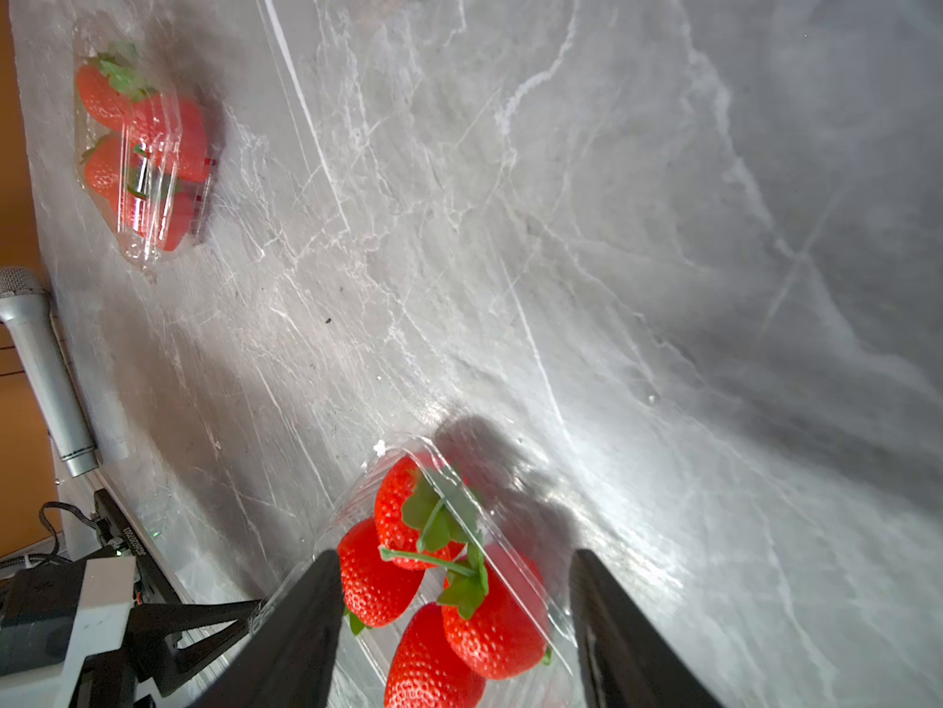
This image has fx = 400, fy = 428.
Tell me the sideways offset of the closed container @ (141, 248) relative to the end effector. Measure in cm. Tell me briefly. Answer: 18.2 centimetres left.
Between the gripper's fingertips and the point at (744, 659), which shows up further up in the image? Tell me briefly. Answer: In the image, the gripper's fingertips appear further up.
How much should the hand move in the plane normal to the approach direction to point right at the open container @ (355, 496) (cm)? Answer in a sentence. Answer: It's 5.6 centimetres left and 7.5 centimetres down in the gripper's frame.
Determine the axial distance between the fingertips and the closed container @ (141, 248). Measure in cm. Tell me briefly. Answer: Close to 16.1 centimetres.
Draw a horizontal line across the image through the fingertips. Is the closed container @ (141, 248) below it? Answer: No.
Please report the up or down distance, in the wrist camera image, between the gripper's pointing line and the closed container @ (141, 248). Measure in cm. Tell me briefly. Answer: Move 3.3 centimetres up.
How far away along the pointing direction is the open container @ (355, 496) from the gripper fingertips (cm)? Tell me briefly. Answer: The open container @ (355, 496) is 9.4 centimetres ahead.
